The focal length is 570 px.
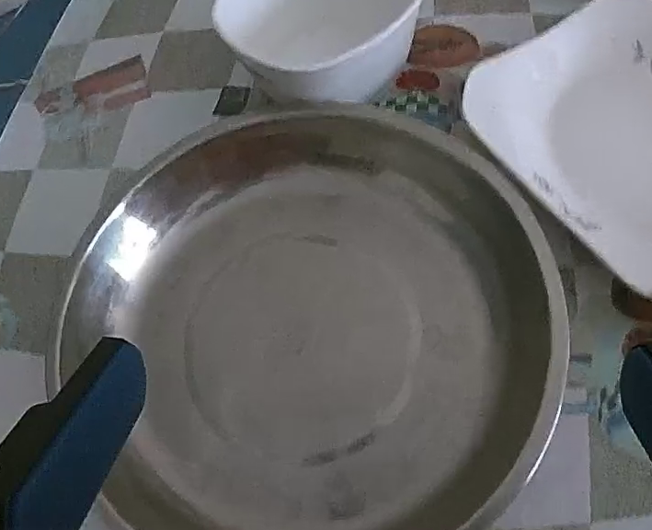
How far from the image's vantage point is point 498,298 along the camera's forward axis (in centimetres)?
25.2

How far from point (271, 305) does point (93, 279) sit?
0.092m

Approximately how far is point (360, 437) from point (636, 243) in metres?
0.157

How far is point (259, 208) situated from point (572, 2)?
0.836 ft

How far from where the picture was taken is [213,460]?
0.806ft

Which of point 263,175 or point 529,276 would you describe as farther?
point 263,175

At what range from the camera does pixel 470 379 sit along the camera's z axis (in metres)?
0.242

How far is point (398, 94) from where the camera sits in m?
0.321

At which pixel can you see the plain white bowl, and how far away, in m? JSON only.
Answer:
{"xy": [318, 19], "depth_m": 0.345}

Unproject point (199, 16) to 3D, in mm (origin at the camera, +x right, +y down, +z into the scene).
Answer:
(-99, -183, 386)

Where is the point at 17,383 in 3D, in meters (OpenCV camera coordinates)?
(-0.173, 0.072, 0.280)

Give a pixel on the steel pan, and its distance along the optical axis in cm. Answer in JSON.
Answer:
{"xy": [314, 351], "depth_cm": 26.1}

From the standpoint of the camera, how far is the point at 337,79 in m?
0.272

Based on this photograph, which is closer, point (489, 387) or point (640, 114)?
point (489, 387)

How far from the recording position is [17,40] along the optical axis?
16.64 inches

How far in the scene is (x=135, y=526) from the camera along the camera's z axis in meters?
0.209

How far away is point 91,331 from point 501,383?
0.195 meters

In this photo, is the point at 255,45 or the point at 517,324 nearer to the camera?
the point at 517,324

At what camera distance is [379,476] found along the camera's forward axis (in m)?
0.231
